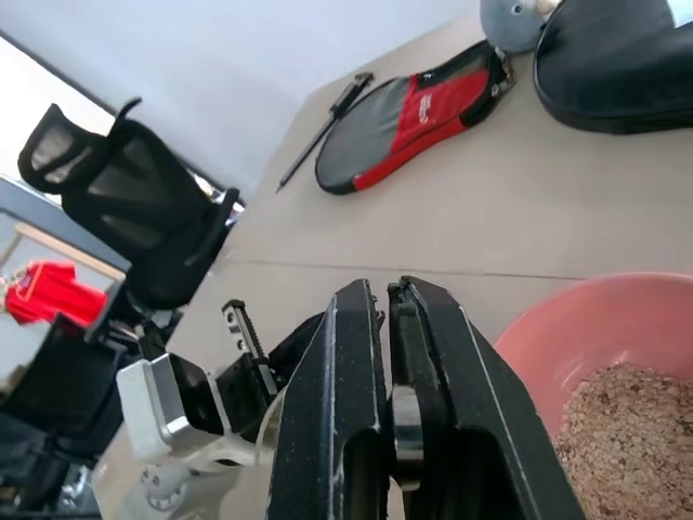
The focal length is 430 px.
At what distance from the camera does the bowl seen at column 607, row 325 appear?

20.3 centimeters.

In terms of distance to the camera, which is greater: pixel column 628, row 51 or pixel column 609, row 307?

Pixel column 628, row 51.

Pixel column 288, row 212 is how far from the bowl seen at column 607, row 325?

47.3 centimeters.

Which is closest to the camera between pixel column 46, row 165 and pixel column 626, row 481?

Pixel column 626, row 481.

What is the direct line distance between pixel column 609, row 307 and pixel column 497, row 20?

29.6 centimeters.

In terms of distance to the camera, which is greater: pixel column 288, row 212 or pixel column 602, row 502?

Pixel column 288, row 212.

